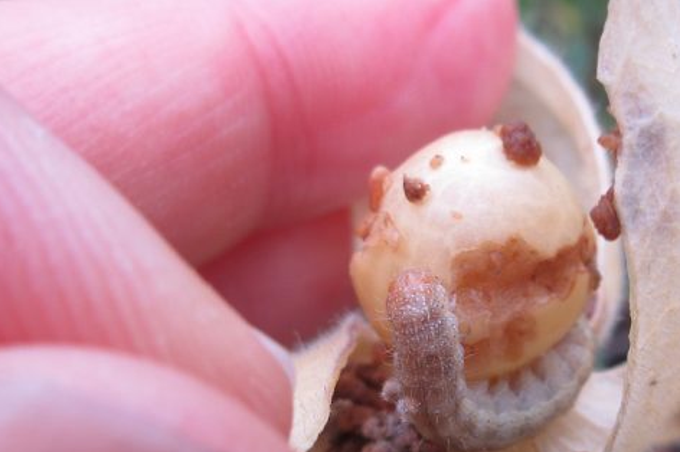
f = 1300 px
What distance separates the spot at pixel <526, 229> from the camera, in cm?
Answer:
About 6.2 cm.
So how far away from us is the yellow berry near <483, 245> in this picture, in cm?
Answer:
About 6.2 cm.
Is the spot at pixel <625, 100> nearer to the camera than the spot at pixel <404, 104>, or the other way round?
Answer:
The spot at pixel <625, 100>.
Tell me how far into the scene the spot at pixel <77, 418> sits, measured from the camera. Give it in cm.
Answer:
About 5.0 cm.
If I drew a straight line from the yellow berry near <483, 245> to the spot at pixel <404, 104>, how long would it be, in cm?
Answer:
About 3.4 cm.
